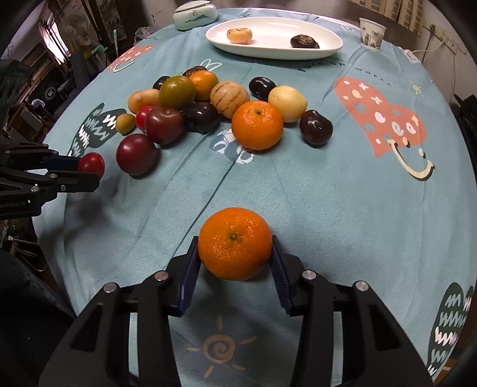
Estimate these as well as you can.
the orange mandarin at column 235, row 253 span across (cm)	4.2
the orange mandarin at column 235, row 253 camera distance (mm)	91
